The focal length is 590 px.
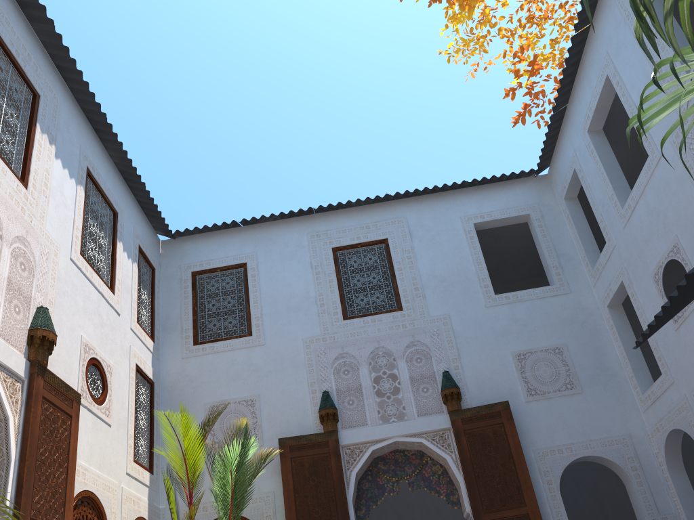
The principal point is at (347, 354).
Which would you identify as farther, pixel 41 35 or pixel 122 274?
pixel 122 274

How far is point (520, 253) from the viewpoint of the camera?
8373 mm

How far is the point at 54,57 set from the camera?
497cm

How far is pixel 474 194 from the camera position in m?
6.94

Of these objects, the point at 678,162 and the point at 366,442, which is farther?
the point at 366,442

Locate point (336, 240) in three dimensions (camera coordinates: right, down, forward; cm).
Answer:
(-12, -130, 681)

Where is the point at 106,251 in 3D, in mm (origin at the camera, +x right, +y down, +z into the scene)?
(-2194, -934, 5421)

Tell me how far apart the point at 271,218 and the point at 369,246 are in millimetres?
1241

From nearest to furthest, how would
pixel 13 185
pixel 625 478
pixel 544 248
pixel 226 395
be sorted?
pixel 13 185
pixel 625 478
pixel 226 395
pixel 544 248

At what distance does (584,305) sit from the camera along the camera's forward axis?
242 inches

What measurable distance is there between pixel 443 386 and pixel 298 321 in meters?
1.72

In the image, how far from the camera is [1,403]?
346 centimetres

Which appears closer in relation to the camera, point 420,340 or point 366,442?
point 366,442

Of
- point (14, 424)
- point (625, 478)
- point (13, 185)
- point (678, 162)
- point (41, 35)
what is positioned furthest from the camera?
point (625, 478)

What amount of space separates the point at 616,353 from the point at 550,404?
89 centimetres

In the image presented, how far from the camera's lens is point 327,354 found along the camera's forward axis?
243 inches

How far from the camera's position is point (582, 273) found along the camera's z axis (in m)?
6.33

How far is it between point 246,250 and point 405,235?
1.84 m

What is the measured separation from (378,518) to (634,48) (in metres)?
5.72

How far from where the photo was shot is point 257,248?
688cm

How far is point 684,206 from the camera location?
437 cm

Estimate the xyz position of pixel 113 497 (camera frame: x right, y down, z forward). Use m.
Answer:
(-1.84, 1.13, 4.67)

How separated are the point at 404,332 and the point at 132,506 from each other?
10.1ft
